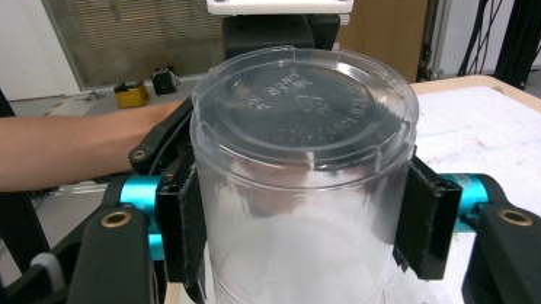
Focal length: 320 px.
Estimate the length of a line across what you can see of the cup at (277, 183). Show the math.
True size ≈ 5.1 cm
Endpoints: (199, 183), (405, 183)
Size in pixels = 405 − 199 = 206 px
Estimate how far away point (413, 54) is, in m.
1.859
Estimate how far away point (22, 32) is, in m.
2.243
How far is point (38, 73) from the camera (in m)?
2.410
